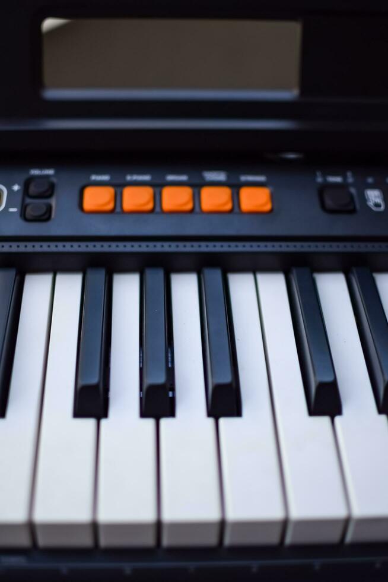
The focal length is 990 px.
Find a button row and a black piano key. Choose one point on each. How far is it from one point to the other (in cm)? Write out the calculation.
Button row: pixel (176, 198), depth ≈ 35.7 cm
Black piano key: pixel (313, 345), depth ≈ 33.4 cm
Difference across the image ≈ 7.0 cm
Depth difference = 35.7 - 33.4 = 2.3 cm
Distance = √(difference across the image² + depth difference²) = √(7.0² + 2.3²) = 7.4 cm
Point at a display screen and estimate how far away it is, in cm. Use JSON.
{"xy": [171, 54], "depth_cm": 38.4}
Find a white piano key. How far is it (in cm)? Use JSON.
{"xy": [299, 429], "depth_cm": 31.8}
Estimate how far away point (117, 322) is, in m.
0.344
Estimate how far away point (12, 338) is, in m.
0.337
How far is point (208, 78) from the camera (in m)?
0.384
